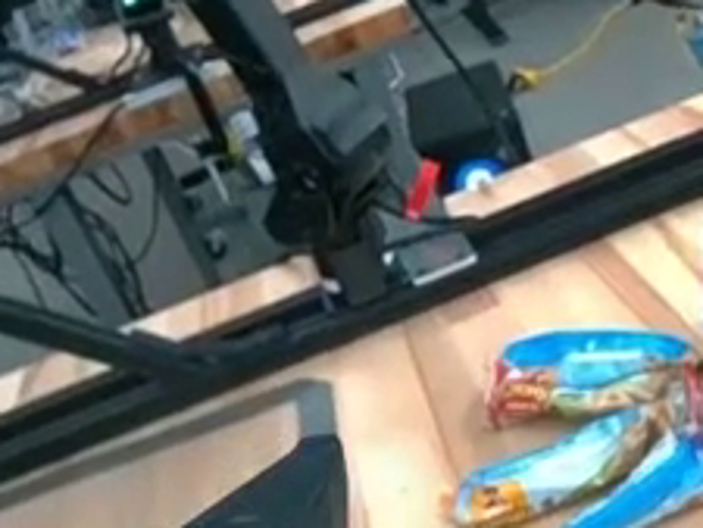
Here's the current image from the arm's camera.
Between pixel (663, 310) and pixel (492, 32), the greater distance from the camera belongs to pixel (492, 32).
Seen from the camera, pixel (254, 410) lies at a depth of 28.2 in.
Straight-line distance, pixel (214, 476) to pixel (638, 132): 18.7 in.
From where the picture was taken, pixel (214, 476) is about 26.1 in away.
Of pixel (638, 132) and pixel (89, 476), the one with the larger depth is pixel (638, 132).
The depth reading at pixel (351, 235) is 28.6 in.
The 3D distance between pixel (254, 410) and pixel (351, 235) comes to 5.5 in.
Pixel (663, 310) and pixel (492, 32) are 149.6 in apart.
